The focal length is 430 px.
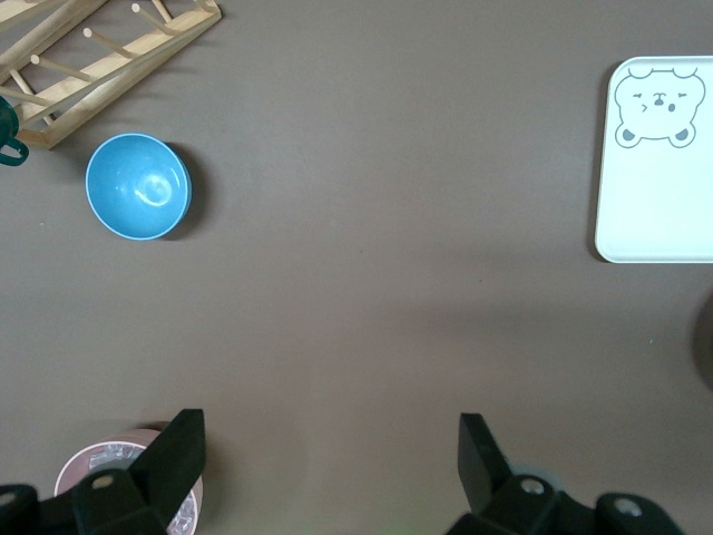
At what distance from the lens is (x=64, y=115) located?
1.874ft

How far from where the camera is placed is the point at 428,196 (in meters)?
0.593

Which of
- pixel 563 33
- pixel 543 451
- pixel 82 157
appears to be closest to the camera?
pixel 563 33

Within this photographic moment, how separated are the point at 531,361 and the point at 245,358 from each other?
1.376ft

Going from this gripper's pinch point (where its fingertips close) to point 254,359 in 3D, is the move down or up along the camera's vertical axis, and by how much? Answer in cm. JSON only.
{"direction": "down", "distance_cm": 6.6}

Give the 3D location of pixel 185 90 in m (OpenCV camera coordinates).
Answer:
(-0.235, -0.245, 0.578)

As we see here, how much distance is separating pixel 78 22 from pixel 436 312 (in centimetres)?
62.2

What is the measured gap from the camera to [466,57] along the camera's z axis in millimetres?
562

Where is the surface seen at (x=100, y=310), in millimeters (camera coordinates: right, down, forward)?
(-382, 56, 631)

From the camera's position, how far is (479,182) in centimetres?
58.8

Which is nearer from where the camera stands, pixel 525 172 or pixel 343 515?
pixel 525 172

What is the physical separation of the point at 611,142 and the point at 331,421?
55.6 cm

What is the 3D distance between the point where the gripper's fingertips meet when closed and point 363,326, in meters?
0.461

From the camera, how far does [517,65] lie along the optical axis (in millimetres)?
562

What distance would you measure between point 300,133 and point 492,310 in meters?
0.365

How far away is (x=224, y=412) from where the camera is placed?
0.652 m

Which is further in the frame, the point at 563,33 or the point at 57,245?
the point at 57,245

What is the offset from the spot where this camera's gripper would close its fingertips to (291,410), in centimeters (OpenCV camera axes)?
(-9.3, 14.6, 48.4)

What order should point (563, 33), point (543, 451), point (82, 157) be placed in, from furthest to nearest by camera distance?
point (543, 451) > point (82, 157) > point (563, 33)

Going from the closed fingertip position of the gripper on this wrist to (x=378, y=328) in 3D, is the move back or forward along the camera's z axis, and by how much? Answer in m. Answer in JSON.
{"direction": "forward", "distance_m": 0.460}

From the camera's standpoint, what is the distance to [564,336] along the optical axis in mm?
619

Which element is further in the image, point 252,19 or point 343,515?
point 343,515

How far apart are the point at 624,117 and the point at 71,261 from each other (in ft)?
2.601

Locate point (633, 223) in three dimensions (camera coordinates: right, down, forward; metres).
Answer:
(0.375, -0.067, 0.588)

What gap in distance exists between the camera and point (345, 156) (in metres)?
0.587

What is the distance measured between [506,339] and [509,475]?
53.7cm

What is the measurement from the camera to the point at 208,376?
0.643m
